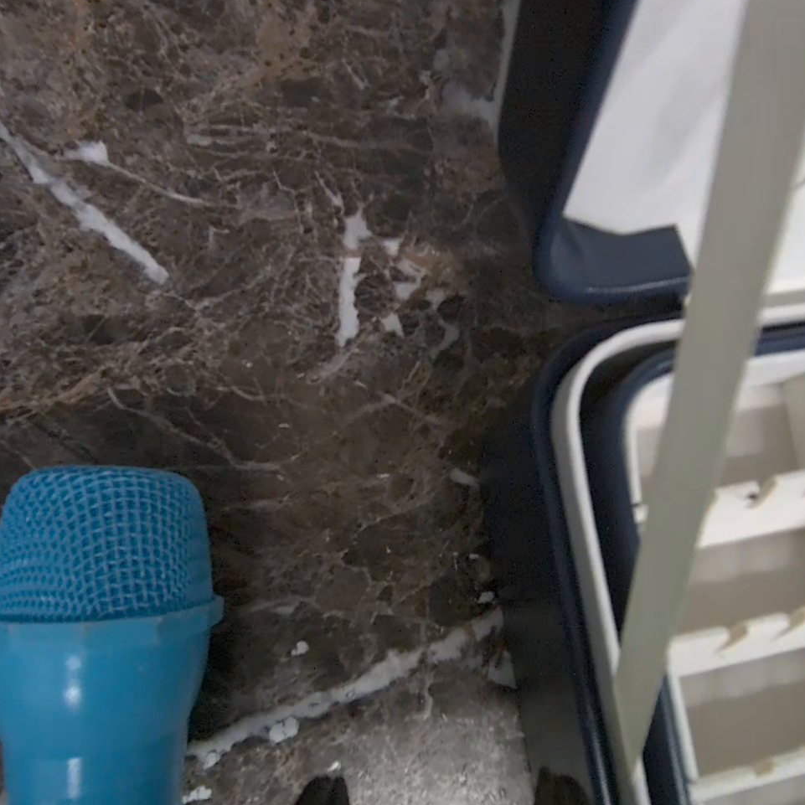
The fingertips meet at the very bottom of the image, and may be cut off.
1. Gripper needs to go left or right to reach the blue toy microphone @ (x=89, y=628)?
left
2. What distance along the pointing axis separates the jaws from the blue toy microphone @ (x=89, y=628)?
2.5 cm
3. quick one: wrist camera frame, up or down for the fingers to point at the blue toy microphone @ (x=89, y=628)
up
